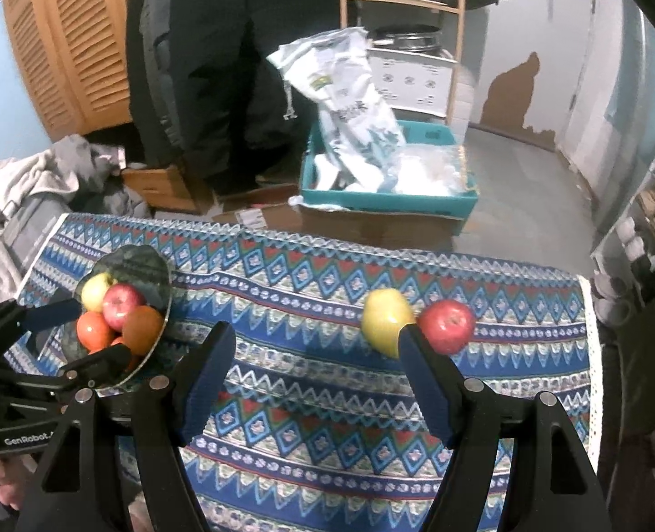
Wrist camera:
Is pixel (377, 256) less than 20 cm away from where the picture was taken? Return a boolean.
False

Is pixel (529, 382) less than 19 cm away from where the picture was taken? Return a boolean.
False

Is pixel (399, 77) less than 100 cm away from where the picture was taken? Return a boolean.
True

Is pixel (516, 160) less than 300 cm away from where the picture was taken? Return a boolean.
True

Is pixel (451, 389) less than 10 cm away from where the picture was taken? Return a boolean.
True

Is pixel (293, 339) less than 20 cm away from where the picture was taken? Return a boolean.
False

